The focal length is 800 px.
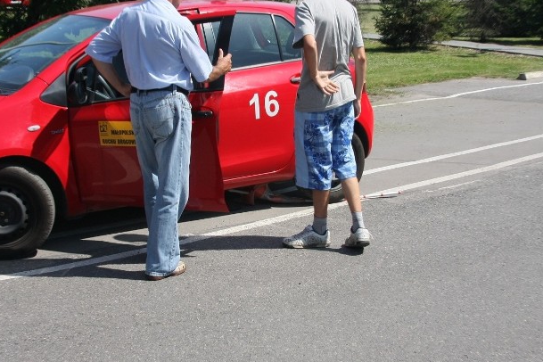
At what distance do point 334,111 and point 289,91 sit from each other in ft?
3.01

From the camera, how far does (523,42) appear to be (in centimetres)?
2668

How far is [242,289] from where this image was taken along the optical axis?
508 cm

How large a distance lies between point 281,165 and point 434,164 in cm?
275

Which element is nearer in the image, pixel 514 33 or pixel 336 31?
pixel 336 31

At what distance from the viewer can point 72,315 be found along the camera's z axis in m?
4.62

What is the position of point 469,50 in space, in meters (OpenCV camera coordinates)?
(5.76, -3.80, 23.36)

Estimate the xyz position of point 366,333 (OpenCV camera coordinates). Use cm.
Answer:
(52, 85, 443)

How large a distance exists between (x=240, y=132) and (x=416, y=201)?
1.89m

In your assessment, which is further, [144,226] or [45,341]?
[144,226]

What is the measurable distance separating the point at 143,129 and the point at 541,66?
15.8m

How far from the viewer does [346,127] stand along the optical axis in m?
5.80

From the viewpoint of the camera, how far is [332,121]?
573 centimetres

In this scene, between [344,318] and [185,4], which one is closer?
[344,318]

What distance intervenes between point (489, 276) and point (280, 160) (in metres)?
2.01

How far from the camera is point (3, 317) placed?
4558mm

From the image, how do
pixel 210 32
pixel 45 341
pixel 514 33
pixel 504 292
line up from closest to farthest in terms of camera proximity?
pixel 45 341 → pixel 504 292 → pixel 210 32 → pixel 514 33

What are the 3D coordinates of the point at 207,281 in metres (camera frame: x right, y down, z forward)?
(-0.42, 0.66, 5.22)

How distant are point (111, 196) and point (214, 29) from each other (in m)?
1.53

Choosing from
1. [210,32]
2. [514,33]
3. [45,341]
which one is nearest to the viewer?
[45,341]

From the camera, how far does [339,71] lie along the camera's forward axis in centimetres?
569

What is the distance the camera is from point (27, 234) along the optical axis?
5.52 meters

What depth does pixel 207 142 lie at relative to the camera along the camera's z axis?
5.66m
